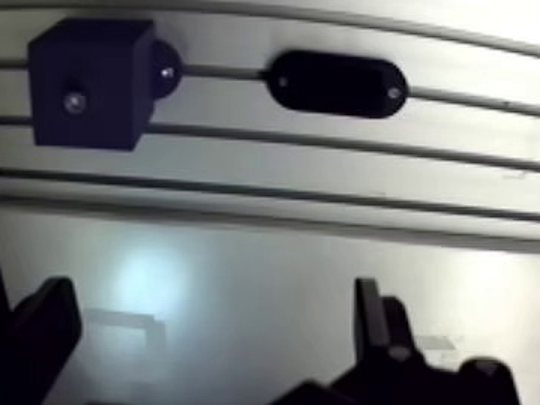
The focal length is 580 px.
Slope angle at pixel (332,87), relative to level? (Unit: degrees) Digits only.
11

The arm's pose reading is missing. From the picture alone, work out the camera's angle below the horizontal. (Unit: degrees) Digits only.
62

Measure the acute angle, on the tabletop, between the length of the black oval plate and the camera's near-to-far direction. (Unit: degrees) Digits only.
90

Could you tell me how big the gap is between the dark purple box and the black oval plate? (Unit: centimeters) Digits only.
8.1

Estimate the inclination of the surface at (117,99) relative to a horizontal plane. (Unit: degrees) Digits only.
3

